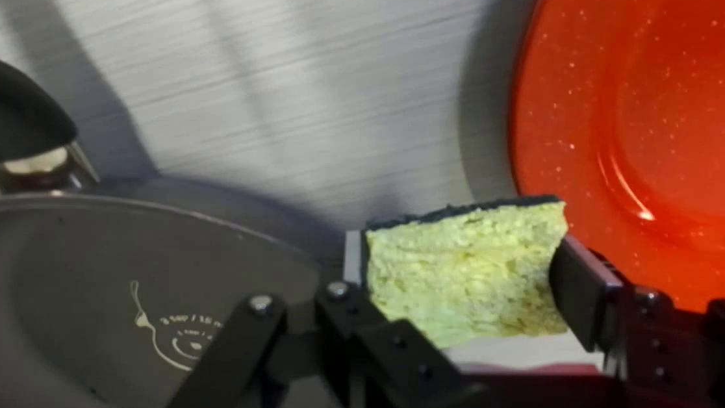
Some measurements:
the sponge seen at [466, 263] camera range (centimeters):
15.2
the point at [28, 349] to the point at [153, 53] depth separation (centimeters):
14.1
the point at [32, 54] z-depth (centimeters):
20.2
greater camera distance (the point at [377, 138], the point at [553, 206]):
point at [377, 138]
